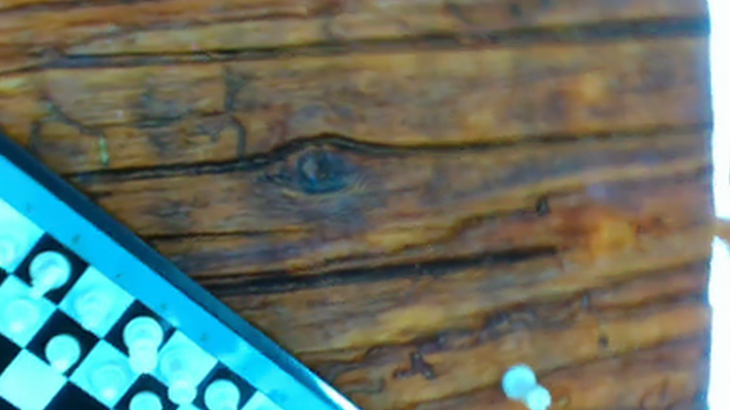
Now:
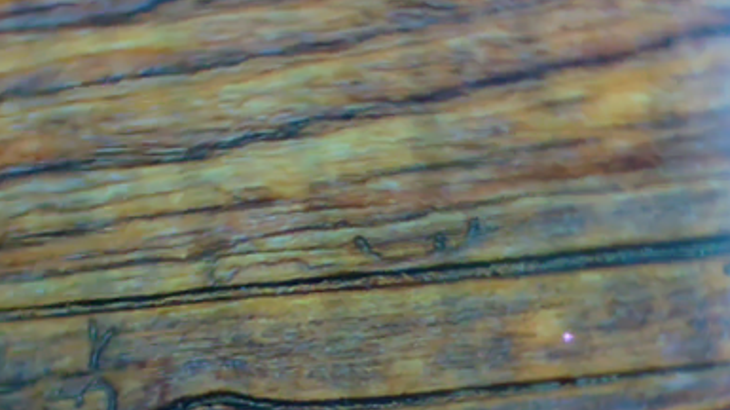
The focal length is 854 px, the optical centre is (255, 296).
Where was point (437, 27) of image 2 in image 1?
out of view
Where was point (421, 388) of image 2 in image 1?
[490, 137]
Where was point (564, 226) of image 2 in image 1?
[613, 1]
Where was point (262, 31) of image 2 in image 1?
out of view
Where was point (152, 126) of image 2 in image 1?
out of view
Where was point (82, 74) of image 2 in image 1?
out of view
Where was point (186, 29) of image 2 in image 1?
out of view
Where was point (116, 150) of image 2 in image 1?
out of view
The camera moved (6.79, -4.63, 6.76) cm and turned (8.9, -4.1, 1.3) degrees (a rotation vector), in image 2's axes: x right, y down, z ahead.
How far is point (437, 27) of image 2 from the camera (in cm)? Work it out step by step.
Same point in image 1: out of view, so can't triangulate
Depth by eye ≈ 28.7 cm
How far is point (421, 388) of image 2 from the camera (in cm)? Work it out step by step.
Same point in image 1: (490, 137)
Lens distortion: small
Without the rotation = (490, 137) rotated by (-8.9, 4.1, -1.3) degrees = (550, 263)
Parallax in x = 550 - 421 = 129 px
Pixels from centre = 550 - 255 = 295 px
Depth = (focal length * move right - pixels from centre * move ahead) / parallax = (854 * 6.79 - 295 * 6.76) / 129 = (5798.66 - 1994.2) / 129 = 3804.46 / 129 = 29.5 cm
